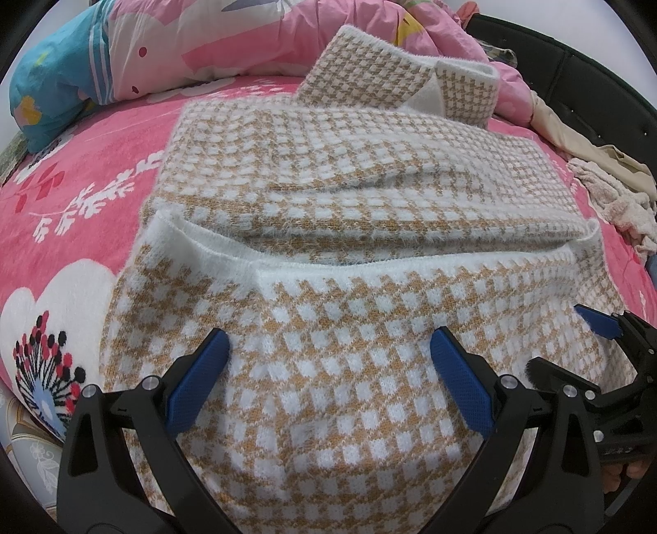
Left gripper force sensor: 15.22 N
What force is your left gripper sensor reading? 15.22 N
What's the straight distance from the spot at x=387, y=463 over to the tan-and-white checked fuzzy sweater at x=369, y=263, in inches? No need to be exact. Answer in JSON. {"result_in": 4}
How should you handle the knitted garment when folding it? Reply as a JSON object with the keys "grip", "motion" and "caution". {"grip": "pinch the edges gently with both grippers", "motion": "lift and fold slowly, keeping both sides level", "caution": "avoid pulling hard, as the knit can stretch or snag"}
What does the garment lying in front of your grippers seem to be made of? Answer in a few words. Soft, fuzzy knit fabric
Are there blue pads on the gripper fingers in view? Yes, the black gripper fingers have blue pads on them.
